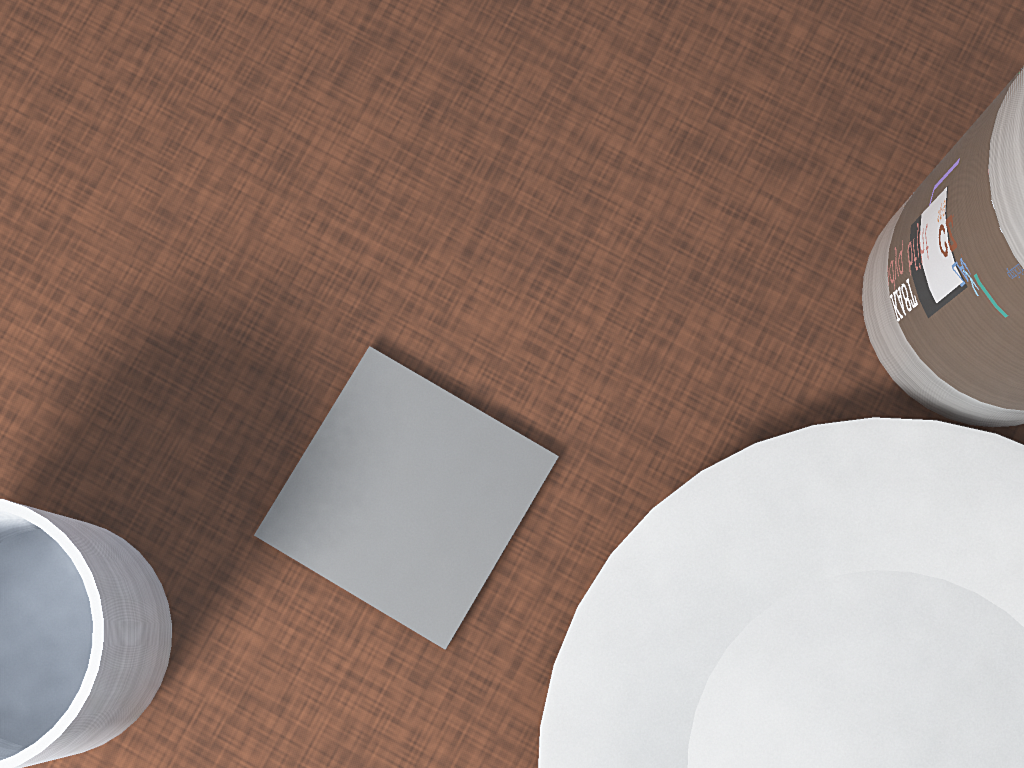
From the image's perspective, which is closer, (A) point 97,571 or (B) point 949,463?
(A) point 97,571

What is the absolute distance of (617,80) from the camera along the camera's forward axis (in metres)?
0.58

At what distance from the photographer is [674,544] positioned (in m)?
0.54

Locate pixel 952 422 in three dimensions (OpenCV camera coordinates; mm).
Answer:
(150, 13, 559)

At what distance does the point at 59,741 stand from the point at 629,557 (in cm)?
18.6

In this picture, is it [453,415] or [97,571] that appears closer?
[97,571]

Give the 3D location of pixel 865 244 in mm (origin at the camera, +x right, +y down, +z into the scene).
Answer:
(123, -48, 569)

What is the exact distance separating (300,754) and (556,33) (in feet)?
0.87

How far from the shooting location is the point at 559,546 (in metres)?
0.55

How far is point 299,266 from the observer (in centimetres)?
56.9

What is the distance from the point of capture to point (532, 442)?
0.55 metres

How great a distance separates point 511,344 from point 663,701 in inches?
5.14

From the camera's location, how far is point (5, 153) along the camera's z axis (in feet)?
1.89

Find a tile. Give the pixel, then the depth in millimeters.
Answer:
[407, 497], 551 millimeters

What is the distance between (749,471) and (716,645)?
0.06 metres

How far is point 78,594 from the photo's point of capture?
54.7 centimetres

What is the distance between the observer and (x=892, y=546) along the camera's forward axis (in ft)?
1.79
